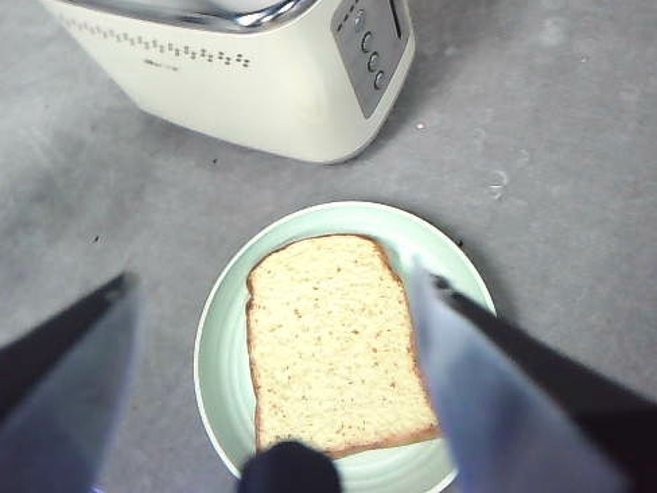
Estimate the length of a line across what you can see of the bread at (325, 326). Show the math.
Real size ≈ 14.4 cm
Endpoints: (308, 238), (350, 452)
Apparent size = sqrt((350 - 308)^2 + (452 - 238)^2) = 218 px
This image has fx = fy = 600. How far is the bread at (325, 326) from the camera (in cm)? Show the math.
Distance from the camera = focal length * real size / apparent size = 600 * 14.4 / 218 = 39.6 cm
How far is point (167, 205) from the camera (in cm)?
52.5
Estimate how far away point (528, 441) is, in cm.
8.5
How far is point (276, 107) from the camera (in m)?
0.413
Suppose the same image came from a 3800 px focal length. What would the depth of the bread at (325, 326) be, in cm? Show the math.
Distance from the camera = focal length * real size / apparent size = 3800 * 14.4 / 218 = 251.0 cm
